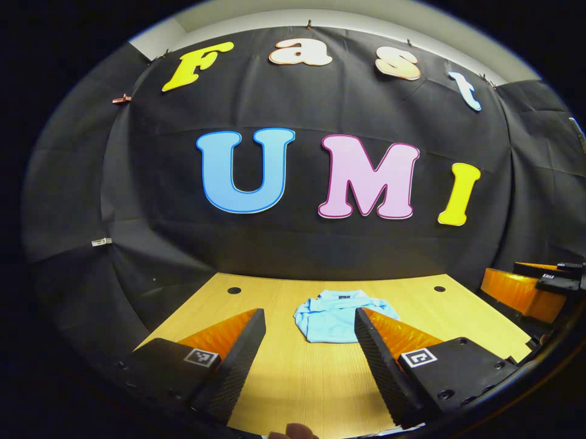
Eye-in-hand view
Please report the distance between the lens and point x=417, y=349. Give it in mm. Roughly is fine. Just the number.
64
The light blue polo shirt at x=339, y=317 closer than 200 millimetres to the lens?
No.
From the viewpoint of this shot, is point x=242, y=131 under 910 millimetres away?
Yes.
